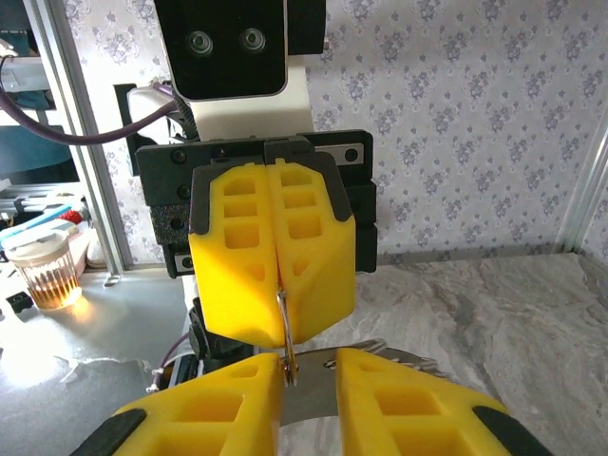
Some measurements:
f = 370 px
Operator: the depth at the spot at 569,344? Reply in plain English.
Robot: Estimated at 58.8 cm.
Operator: Check whether the distance from the camera to the spot at 149,96 is below 60 cm. Return a boolean.
Robot: true
Operator: So how far away from us is the spot at 269,110 in this picture? Reply in plain English.
Robot: I'd estimate 16.2 cm.
Operator: please estimate depth for the spot at 166,281
Reply in plain English.
Robot: Depth: 74.6 cm.
Operator: How far would I have to move to get from the spot at 149,96 to the spot at 166,281 in a straight line? Reply in plain English.
Robot: Estimated: 41.6 cm.
Operator: Depth estimate for the spot at 396,374, please. Reply in plain English.
Robot: Somewhere near 7.6 cm.
